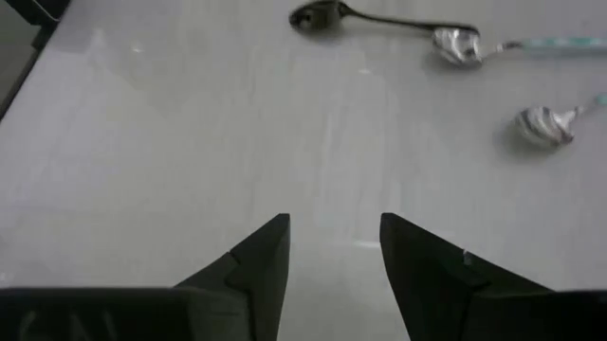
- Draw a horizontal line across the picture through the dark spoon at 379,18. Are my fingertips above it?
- No
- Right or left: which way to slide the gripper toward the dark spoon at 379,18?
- Right
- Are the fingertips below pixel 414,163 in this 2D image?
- Yes
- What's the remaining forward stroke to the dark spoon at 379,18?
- 8.2 in
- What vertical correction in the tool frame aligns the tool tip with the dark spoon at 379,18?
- 3.5 in up
